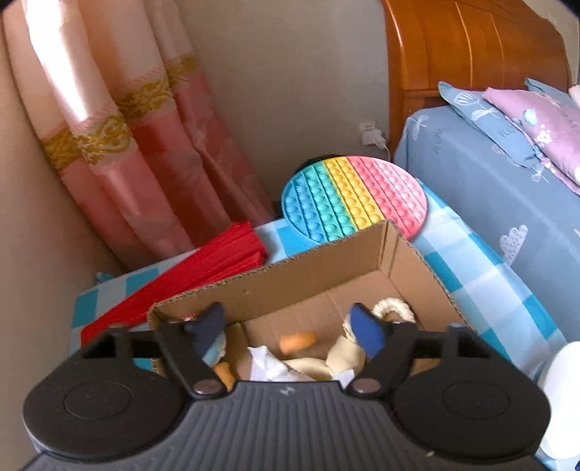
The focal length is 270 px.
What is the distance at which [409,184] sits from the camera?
35.3 cm

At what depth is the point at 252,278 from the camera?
22.4 centimetres

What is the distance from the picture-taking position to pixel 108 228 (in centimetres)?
42.6

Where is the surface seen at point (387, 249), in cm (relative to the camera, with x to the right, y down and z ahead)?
(9.7, 0.6, 24.9)

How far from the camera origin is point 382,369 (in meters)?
0.065

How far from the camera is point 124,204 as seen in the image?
338 millimetres

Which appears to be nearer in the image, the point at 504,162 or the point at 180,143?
the point at 180,143

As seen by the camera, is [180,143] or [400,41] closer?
[180,143]

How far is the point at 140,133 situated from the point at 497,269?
54.0cm

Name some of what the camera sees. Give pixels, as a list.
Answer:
- ring (395, 308)

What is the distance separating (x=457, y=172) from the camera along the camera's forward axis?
0.667 metres

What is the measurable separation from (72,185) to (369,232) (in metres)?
0.464

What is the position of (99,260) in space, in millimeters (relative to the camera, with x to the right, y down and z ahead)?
(-359, 33, 428)

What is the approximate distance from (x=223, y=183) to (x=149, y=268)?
347 mm

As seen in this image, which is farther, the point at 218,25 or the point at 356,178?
the point at 218,25

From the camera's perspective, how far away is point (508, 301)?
0.715ft

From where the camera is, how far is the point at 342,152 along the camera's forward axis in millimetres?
1104

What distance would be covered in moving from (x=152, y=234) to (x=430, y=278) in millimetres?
382
